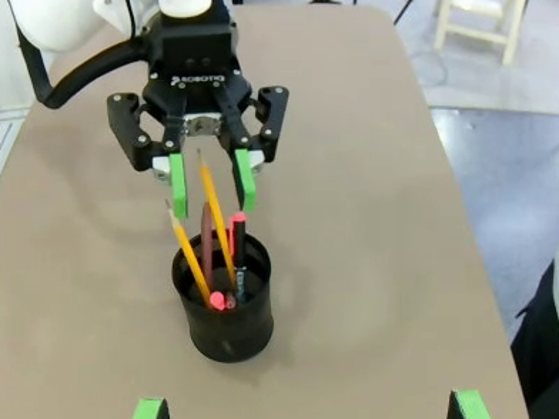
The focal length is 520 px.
* **camera depth of the pen holder @ (226, 319):** 412 mm.
* **pixel (528, 213) camera range:** 1868 mm.
* **pixel (444, 101) camera depth:** 2328 mm.
* **Euclidean the pen holder @ (226, 319)–pixel (528, 213):** 1778 mm.
